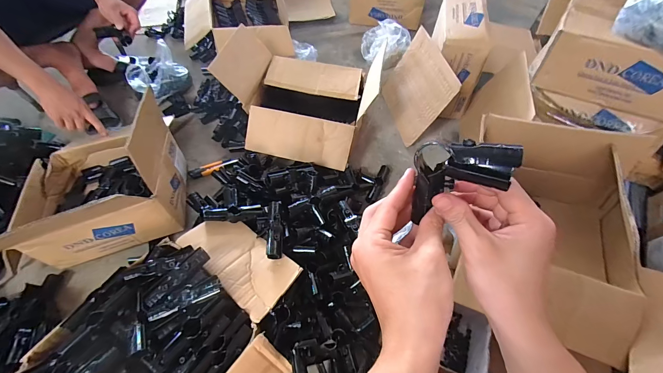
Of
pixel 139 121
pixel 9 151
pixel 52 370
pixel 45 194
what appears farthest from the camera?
pixel 9 151

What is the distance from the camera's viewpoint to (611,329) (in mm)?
525

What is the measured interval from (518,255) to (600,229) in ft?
2.343

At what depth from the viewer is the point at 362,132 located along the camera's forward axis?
1041 millimetres

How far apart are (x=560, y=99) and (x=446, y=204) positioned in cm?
73.7

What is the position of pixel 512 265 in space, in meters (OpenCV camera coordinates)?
(0.143, 0.062, 0.233)

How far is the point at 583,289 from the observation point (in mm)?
555

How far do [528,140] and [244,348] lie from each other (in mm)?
775

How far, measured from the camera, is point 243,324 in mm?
560

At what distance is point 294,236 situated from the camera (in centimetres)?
68.2

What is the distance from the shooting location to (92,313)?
0.523 m

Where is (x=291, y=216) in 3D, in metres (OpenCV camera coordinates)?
(-0.095, 0.071, 0.704)

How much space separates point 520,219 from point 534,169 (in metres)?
0.653

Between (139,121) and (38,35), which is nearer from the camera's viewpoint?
(139,121)

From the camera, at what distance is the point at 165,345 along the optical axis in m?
0.520

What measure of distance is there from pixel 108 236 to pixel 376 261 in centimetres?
70.5

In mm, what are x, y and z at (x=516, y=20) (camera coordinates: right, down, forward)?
(1029, -921, 1644)

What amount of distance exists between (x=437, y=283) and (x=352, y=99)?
0.831 metres

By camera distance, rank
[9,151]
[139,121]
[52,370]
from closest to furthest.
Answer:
[52,370] < [139,121] < [9,151]

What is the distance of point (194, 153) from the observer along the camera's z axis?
3.148 feet

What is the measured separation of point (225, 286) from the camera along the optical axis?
600 millimetres

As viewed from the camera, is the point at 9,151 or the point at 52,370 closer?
the point at 52,370

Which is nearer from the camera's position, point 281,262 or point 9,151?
point 281,262
